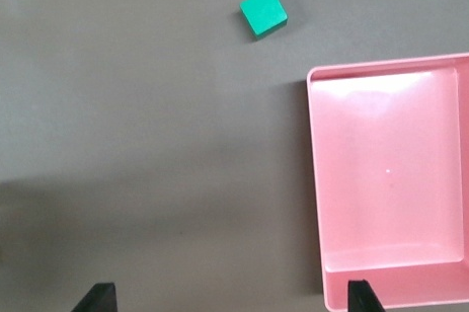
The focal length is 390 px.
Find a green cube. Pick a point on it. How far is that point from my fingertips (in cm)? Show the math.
Where the fingertips would meet: pixel (233, 287), depth ≈ 16.4 cm
Green cube: pixel (263, 11), depth ≈ 53.3 cm
Ahead = object depth − fingertip depth = 53.3 − 16.4 = 36.9 cm
Right of the fingertips ≈ 1.8 cm
Down from the fingertips ≈ -24.1 cm
Straight-line distance = √(ahead² + right² + down²) = √(36.9² + 1.8² + (-24.1)²) = 44.1 cm
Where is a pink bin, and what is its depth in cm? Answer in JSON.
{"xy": [410, 132], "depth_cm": 58.7}
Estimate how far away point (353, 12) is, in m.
0.570
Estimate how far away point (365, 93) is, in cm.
58.2
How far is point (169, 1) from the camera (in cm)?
57.8
